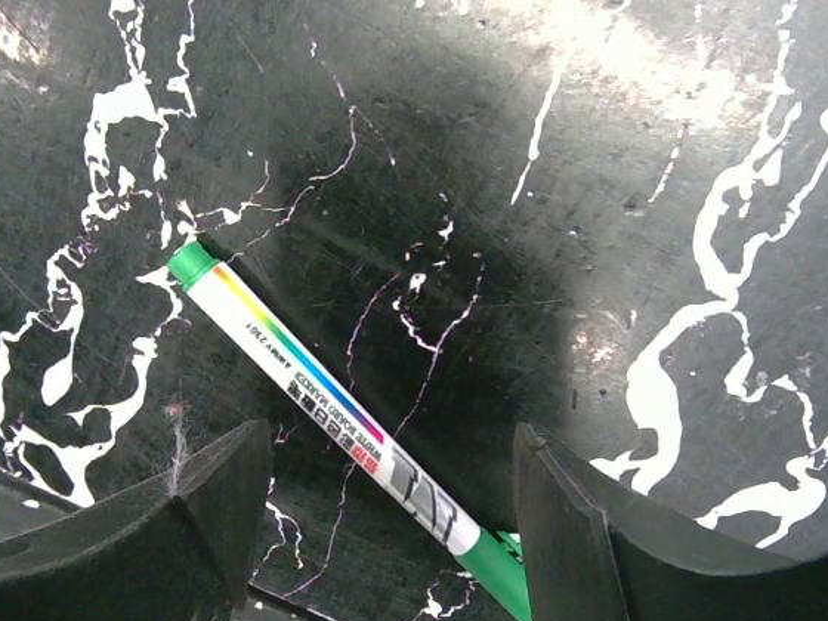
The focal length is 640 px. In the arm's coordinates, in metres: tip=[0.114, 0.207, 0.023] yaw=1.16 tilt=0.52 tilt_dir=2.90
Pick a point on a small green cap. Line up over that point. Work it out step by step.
Small green cap: at (191, 262)
Going straight down, the gripper lands at: (393, 414)
Offset right in the image: about -0.044 m
Offset up in the image: about 0.040 m
Image right, in the arm's axes = (cos(yaw), sin(yaw)) = (cos(1.16), sin(1.16)) = (0.399, 0.917)
Image up, in the arm's axes = (-sin(yaw), cos(yaw)) = (-0.917, 0.399)
Move = offset right * image right + offset up * image up = -0.044 * (0.399, 0.917) + 0.040 * (-0.917, 0.399) = (-0.054, -0.024) m
New position = tip + move = (0.114, 0.207) + (-0.054, -0.024) = (0.060, 0.183) m
Length of the move = sqrt((-0.054)^2 + (-0.024)^2) = 0.059 m
Lined up before the move (within 0.02 m)? 0.059 >= 0.02, so no
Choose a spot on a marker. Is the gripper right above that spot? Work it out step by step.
Marker: at (225, 299)
Going straight down, the gripper lands at: (393, 414)
Offset right in the image: about -0.036 m
Offset up in the image: about 0.031 m
Image right, in the arm's axes = (cos(yaw), sin(yaw)) = (cos(1.16), sin(1.16)) = (0.399, 0.917)
Image up, in the arm's axes = (-sin(yaw), cos(yaw)) = (-0.917, 0.399)
Move = offset right * image right + offset up * image up = -0.036 * (0.399, 0.917) + 0.031 * (-0.917, 0.399) = (-0.043, -0.021) m
New position = tip + move = (0.114, 0.207) + (-0.043, -0.021) = (0.071, 0.186) m
Length of the move = sqrt((-0.043)^2 + (-0.021)^2) = 0.048 m
Lined up (within 0.02 m)? 0.048 >= 0.02, so no
